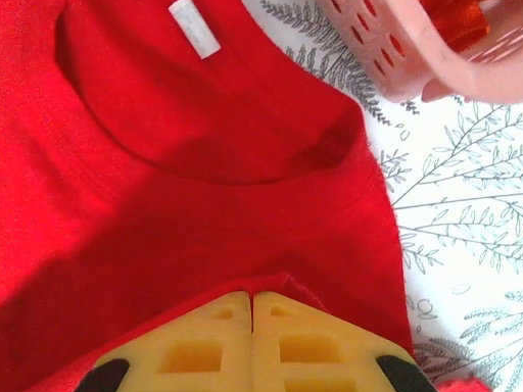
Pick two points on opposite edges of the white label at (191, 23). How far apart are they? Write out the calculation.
True size ≈ 2.8 cm
Endpoints: (177, 0), (211, 54)
Size in pixels = √((211 − 177)² + (54 − 0)²) = 64 px
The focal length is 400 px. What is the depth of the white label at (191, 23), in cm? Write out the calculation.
Distance = focal length × true size / size in pixels = 400 × 2.8 / 64 = 17.5 cm
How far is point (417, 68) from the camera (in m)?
0.116
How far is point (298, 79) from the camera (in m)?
0.169
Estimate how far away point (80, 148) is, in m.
0.182
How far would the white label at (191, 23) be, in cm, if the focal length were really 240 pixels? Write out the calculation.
Distance = focal length × true size / size in pixels = 240 × 2.8 / 64 = 10.5 cm
